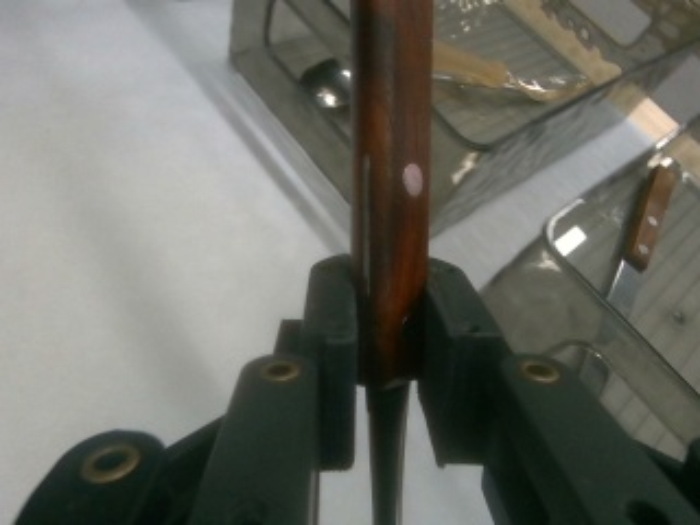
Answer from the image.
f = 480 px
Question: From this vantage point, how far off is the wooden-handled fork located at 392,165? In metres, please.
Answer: 0.074 m, roughly.

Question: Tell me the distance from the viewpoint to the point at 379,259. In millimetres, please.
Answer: Looks like 78 mm.

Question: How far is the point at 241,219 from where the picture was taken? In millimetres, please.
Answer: 213 mm from the camera.

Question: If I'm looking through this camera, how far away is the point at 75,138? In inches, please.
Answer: About 8.2 in.

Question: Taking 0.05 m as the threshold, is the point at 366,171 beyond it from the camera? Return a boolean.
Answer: True

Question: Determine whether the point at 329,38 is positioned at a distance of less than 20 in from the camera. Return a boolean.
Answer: True

